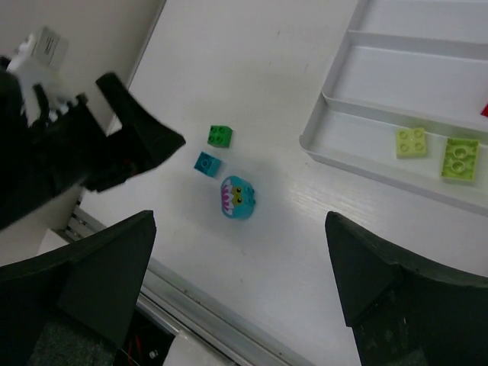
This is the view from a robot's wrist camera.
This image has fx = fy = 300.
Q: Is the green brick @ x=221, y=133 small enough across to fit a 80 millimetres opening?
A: Yes.
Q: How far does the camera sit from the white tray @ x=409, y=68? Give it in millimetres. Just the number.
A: 391
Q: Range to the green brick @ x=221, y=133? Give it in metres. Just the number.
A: 0.481
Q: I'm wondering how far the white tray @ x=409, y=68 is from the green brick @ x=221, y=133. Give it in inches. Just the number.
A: 11.1
